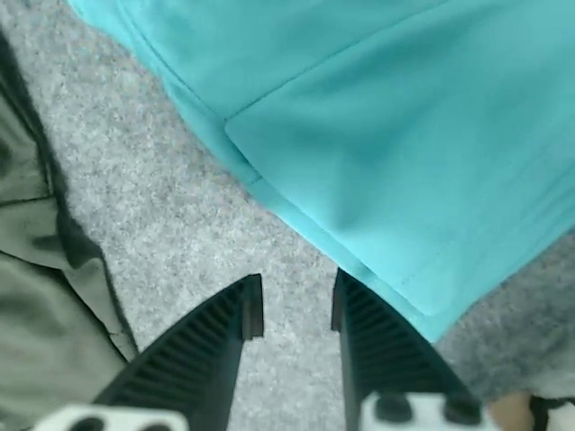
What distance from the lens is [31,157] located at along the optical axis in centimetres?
14.3

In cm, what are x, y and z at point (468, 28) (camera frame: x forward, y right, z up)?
(13.3, 5.9, 6.1)

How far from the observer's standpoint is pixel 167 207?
158 millimetres

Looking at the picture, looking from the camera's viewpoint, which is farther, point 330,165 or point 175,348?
point 330,165

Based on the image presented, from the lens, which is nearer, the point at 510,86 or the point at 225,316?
the point at 225,316

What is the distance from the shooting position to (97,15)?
0.135 meters

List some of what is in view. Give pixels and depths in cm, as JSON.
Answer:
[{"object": "olive shirt", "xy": [35, 270], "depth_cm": 15.8}]

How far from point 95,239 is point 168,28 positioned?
86 millimetres

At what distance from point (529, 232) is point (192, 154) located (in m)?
0.127

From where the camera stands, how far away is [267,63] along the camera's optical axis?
0.454ft

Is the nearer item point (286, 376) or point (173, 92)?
point (173, 92)

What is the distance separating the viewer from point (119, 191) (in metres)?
0.157

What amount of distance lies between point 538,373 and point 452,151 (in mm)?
100

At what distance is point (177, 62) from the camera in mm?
139

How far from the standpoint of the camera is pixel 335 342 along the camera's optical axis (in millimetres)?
172

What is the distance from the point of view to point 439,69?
0.449 feet

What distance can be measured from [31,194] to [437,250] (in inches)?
5.83

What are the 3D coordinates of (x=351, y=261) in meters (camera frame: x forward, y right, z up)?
(0.157, 0.025, -0.018)
